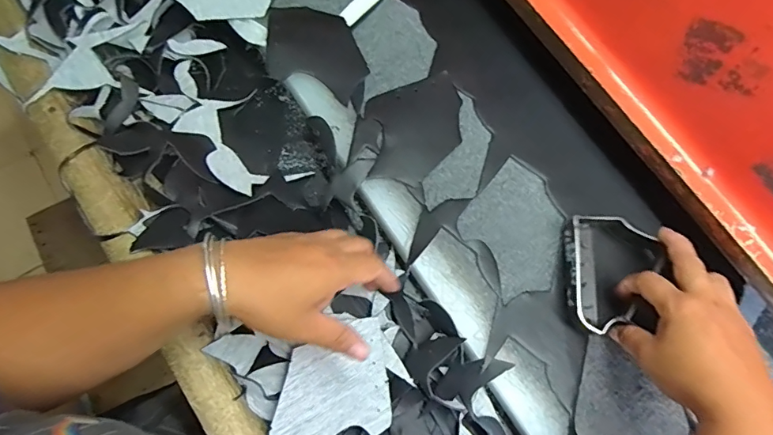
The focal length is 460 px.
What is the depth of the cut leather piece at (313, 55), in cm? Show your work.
Edge pixels: (268, 32), (369, 71)
True size ≈ 11.8 cm
Size in pixels = √((369 - 268)² + (71 - 32)²) = 108 px
Depth = focal length · true size / size in pixels = 460 · 11.8 / 108 = 50.3 cm
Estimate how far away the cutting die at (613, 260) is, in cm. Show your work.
Edge pixels: (602, 216), (602, 335)
True size ≈ 11.2 cm
Size in pixels = 335 - 216 = 119 px
Depth = focal length · true size / size in pixels = 460 · 11.2 / 119 = 43.3 cm
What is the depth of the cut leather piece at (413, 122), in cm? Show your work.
Edge pixels: (415, 82), (415, 187)
True size ≈ 11.1 cm
Size in pixels = 187 - 82 = 105 px
Depth = focal length · true size / size in pixels = 460 · 11.1 / 105 = 48.6 cm
